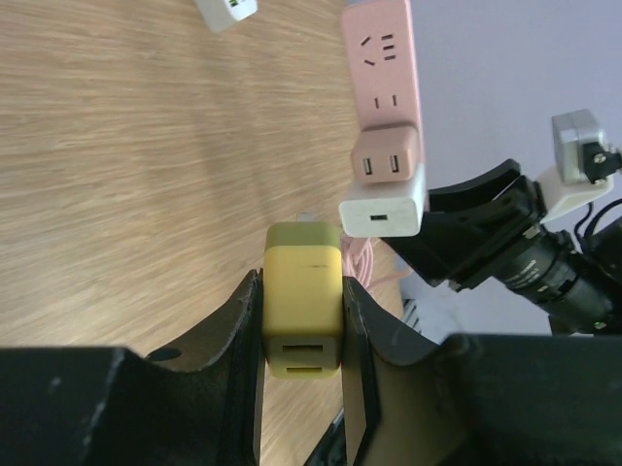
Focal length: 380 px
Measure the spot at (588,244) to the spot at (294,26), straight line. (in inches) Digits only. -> 15.9
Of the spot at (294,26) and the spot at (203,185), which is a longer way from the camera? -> spot at (294,26)
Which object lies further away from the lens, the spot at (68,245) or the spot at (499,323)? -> spot at (499,323)
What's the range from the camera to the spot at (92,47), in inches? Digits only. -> 10.2
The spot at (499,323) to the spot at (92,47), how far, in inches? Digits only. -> 29.3
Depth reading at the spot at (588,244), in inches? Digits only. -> 11.8
